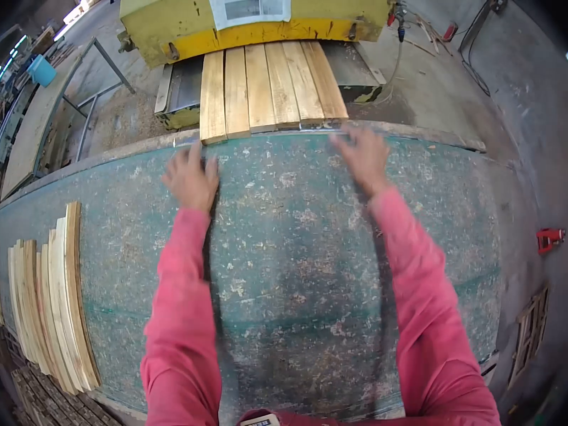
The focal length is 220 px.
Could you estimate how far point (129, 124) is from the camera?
132.2 cm

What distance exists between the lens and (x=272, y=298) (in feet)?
1.278

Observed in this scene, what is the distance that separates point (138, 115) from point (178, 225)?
160.0 cm

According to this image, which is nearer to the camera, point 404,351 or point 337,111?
point 404,351

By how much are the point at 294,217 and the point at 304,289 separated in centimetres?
14.2

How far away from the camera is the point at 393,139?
47.2cm

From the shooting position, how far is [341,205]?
0.439 m

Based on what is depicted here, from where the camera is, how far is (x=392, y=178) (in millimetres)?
448

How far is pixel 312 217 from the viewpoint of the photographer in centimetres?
43.0

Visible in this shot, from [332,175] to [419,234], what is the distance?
0.722 feet

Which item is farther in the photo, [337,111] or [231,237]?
[337,111]

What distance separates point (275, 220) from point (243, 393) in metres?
0.377

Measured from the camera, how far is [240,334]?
370 mm

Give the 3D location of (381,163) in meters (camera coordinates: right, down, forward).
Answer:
(0.175, -0.090, 0.359)

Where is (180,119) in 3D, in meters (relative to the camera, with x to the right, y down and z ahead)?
(-0.283, -0.262, 0.516)

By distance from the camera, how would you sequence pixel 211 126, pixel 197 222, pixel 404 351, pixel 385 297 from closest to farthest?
pixel 404 351, pixel 197 222, pixel 385 297, pixel 211 126

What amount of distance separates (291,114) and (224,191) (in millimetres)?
225

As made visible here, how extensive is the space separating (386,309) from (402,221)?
20.8 cm

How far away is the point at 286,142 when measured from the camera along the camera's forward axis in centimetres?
45.8

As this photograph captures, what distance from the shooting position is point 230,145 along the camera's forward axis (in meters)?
0.453

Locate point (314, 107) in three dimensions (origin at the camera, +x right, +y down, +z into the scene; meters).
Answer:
(0.072, -0.243, 0.462)

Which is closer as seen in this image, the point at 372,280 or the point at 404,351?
the point at 404,351

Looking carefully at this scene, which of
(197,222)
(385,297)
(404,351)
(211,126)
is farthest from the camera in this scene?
(211,126)
